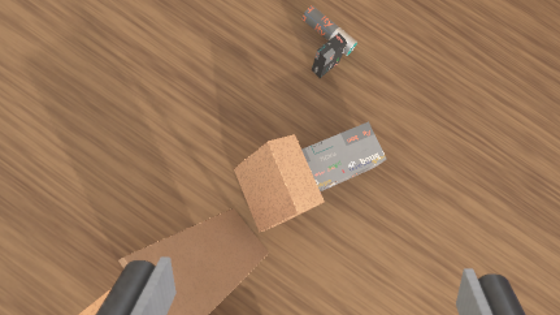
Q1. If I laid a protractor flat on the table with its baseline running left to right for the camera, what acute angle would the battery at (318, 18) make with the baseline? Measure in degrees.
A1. 41

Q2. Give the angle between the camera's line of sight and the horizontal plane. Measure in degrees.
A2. 78

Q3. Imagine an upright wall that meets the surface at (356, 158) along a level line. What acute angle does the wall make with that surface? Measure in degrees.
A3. 90

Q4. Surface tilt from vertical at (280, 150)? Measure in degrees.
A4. 61

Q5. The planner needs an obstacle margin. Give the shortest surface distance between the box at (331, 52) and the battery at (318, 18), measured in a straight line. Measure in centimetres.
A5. 0.8

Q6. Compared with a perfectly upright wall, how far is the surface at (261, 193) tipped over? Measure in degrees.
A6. 30

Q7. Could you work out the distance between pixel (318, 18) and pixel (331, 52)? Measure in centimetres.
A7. 6.9

